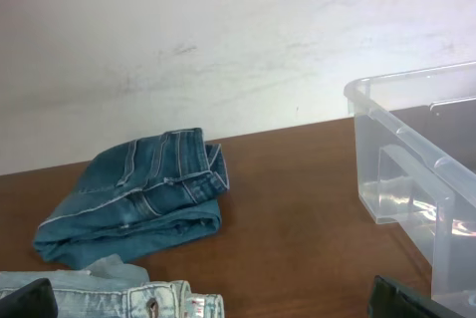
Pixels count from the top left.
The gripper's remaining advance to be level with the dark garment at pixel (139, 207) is 24.4 centimeters.
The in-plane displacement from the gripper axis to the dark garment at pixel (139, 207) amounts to 8.5 centimeters left and 11.7 centimeters down.
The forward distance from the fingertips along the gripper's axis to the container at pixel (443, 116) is 28.8 centimeters.
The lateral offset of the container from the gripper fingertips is 25.9 centimeters right.
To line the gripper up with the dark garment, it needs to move 8.5 centimeters left.
